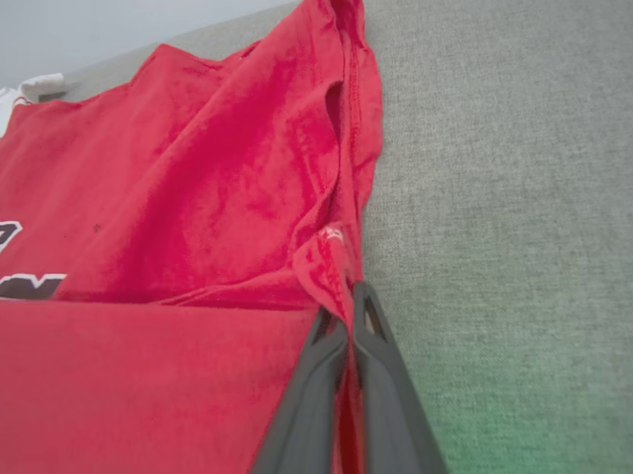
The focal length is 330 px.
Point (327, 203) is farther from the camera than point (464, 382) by 27 mm.
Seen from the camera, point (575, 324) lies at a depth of 101 mm.
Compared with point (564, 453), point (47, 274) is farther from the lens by 78 mm.
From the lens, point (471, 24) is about 182 mm away.
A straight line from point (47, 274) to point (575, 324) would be 231 mm long.
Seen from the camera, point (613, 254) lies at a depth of 106 mm.
